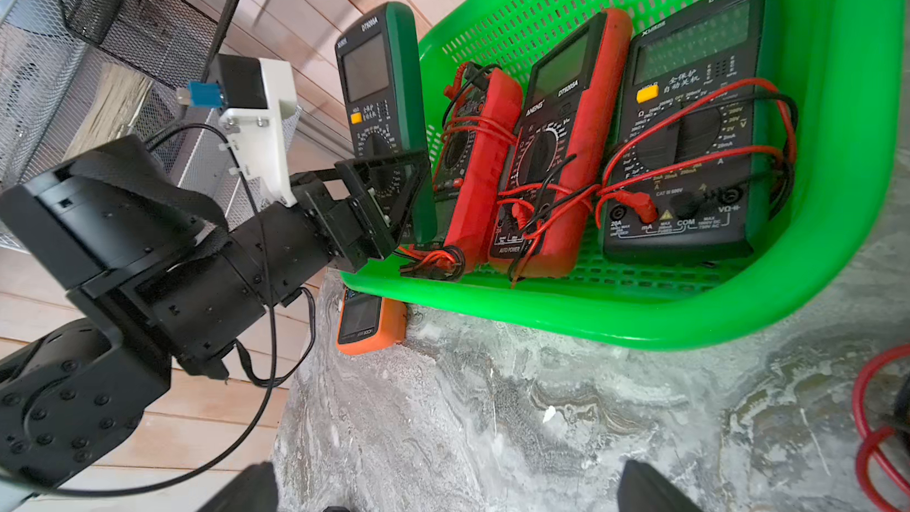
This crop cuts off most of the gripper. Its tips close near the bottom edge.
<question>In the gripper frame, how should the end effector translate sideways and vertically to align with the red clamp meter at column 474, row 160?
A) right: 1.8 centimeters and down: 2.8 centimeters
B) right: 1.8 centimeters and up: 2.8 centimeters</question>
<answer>B</answer>
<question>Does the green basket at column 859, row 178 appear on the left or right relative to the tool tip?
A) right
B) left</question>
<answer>A</answer>
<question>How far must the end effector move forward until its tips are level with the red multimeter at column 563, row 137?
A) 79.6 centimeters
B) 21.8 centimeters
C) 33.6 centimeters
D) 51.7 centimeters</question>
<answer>B</answer>
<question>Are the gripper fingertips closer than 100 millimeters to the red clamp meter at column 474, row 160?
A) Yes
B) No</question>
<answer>B</answer>
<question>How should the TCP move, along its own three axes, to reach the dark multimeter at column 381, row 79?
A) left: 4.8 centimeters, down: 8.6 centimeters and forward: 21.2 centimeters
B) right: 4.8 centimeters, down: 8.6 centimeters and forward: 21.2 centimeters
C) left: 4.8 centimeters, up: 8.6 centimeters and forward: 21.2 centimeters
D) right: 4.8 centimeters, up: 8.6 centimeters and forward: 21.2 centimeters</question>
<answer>C</answer>
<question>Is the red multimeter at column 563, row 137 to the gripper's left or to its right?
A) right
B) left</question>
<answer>A</answer>
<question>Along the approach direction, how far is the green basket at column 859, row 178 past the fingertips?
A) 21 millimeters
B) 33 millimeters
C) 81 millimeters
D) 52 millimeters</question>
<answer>D</answer>
